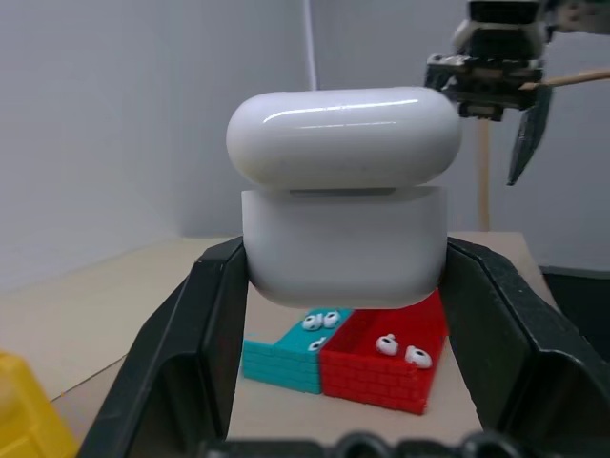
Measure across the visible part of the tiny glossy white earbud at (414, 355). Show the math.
Physical span: about 2.1 cm
Edges: (406, 351), (431, 364)
Apparent span = sqrt((431 - 406)^2 + (364 - 351)^2) = 28 px
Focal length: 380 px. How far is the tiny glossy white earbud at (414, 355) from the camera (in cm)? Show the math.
Depth = focal length * physical span / apparent span = 380 * 2.1 / 28 = 28.5 cm
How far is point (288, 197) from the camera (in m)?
0.09
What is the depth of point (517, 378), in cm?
6.1
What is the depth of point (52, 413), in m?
0.20
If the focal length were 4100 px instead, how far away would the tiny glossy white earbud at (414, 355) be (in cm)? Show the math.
Depth = focal length * physical span / apparent span = 4100 * 2.1 / 28 = 307.5 cm
